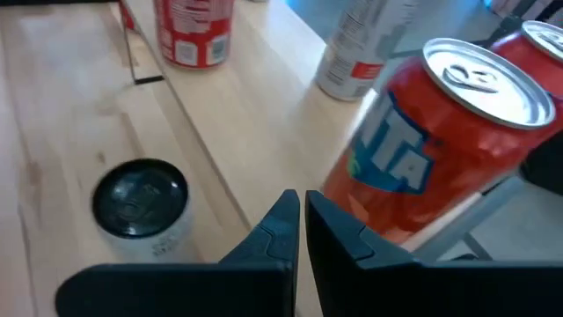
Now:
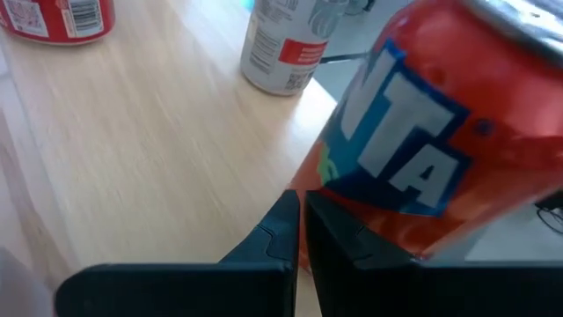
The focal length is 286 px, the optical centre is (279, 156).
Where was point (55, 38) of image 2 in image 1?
[199, 65]
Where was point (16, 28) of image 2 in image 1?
[177, 60]
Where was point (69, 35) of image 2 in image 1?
[207, 63]
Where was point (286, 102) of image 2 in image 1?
[352, 106]
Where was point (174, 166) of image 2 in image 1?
[282, 152]
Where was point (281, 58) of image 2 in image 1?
[351, 75]
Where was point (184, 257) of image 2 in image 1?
hidden
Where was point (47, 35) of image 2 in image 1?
[195, 64]
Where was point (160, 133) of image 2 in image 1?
[269, 129]
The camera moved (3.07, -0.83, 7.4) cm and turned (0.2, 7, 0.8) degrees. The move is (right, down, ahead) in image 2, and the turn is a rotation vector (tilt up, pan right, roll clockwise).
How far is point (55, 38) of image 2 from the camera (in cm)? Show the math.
In image 1: (199, 65)
Lens distortion: small
Without the rotation = (199, 65) rotated by (-0.2, -7, -0.8) degrees = (159, 64)
Parallax in x = 159 − 55 = 104 px
Pixels from centre = 159 − 279 = -120 px
Depth = (focal length × move right − pixels from centre × move ahead) ÷ parallax = (286 × 3.07 − (-120) × 7.4) ÷ 104 = (878.02 − (-888)) ÷ 104 = 1766.02 ÷ 104 = 17.0 cm
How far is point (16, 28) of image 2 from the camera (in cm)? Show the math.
In image 1: (177, 60)
Lens distortion: small
Without the rotation = (177, 60) rotated by (-0.2, -7, -0.8) degrees = (134, 58)
Parallax in x = 134 − 16 = 118 px
Pixels from centre = 134 − 279 = -145 px
Depth = (focal length × move right − pixels from centre × move ahead) ÷ parallax = (286 × 3.07 − (-145) × 7.4) ÷ 118 = (878.02 − (-1073)) ÷ 118 = 1951.02 ÷ 118 = 16.5 cm
